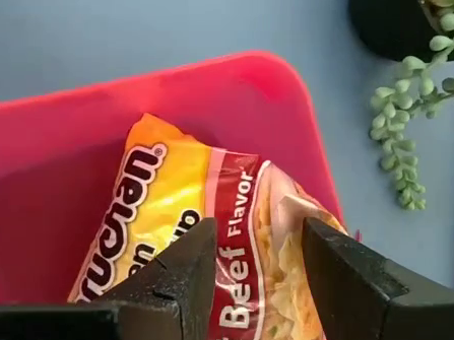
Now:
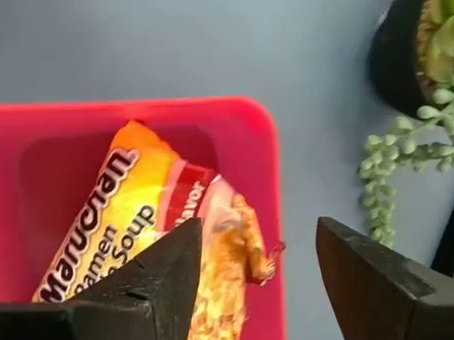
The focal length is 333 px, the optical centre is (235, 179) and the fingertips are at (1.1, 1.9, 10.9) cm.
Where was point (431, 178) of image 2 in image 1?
[438, 124]
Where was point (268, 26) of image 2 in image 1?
out of view
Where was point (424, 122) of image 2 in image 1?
[436, 56]
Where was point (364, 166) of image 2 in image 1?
[376, 125]
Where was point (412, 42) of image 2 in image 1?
out of view
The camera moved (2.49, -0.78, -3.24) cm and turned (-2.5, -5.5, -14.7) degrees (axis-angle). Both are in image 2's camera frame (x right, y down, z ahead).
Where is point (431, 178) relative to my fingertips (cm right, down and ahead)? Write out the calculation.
Match in image 1: (438, 124)
Lens distortion: small
With the camera's turn undone = (438, 124) rotated by (2.5, 5.5, 14.7) degrees = (496, 167)
Shift in x = 496 - 431 = 65 px
Pixels from centre = 496 - 235 = 261 px
Depth = (focal length * move right - pixels from centre * move ahead) / shift = (333 * 2.49 - 261 * (-3.24)) / 65 = (829.17 - (-845.64)) / 65 = 1674.81 / 65 = 25.8 cm
Right of the camera = (x - centre x) * depth / focal length = (431 - 235) * 25.8 / 333 = 15.2 cm
Down from the camera = (y - centre y) * depth / focal length = (178 - 179) * 25.8 / 333 = -0.1 cm
From the fingertips = (right, down, depth) - fingertips = (15.2, -0.1, 25.8) - (1.1, 1.9, 10.9) = (14.1, -2.0, 14.9) cm
If I closed now, would that point be between the fingertips? no
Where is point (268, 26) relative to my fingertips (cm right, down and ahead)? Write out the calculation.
Match in image 1: out of view, so can't triangulate
Estimated depth: about 20.5 cm
Right of the camera = (x - centre x) * depth / focal length = (268 - 235) * 20.5 / 333 = 2.0 cm
Down from the camera = (y - centre y) * depth / focal length = (26 - 179) * 20.5 / 333 = -9.4 cm
From the fingertips = (right, down, depth) - fingertips = (2.0, -9.4, 20.5) - (1.1, 1.9, 10.9) = (0.9, -11.3, 9.6) cm
If I closed now, would that point be between the fingertips? no
